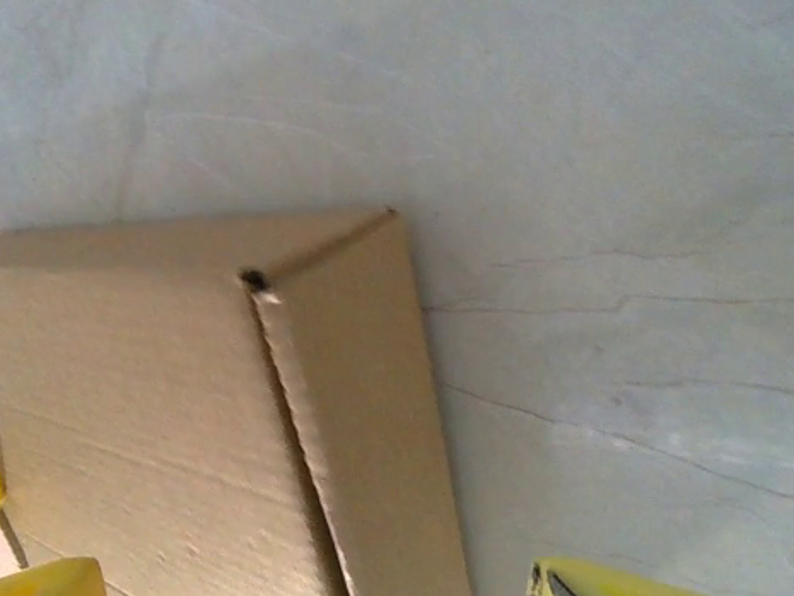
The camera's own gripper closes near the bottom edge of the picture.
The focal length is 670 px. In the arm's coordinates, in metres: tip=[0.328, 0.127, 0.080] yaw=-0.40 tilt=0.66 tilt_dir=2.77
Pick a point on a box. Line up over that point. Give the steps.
Box: at (197, 397)
Going straight down, the gripper lands at: (518, 383)
Gap right in the image ≈ -0.053 m
Gap up in the image ≈ -0.002 m
Image right, in the arm's axes = (cos(yaw), sin(yaw)) = (cos(-0.40), sin(-0.40)) = (0.921, -0.389)
Image up, in the arm's axes = (-sin(yaw), cos(yaw)) = (0.389, 0.921)
Move = gap right × image right + gap up × image up = -0.053 × (0.921, -0.389) + (-0.002) × (0.389, 0.921) = (-0.050, 0.019) m
Target = tip + move = (0.328, 0.127) + (-0.050, 0.019) = (0.278, 0.146) m
Distance to move = √((-0.050)² + 0.019²) = 0.053 m
Already lined up (within 0.02 m)? 0.053 ≥ 0.02, so no
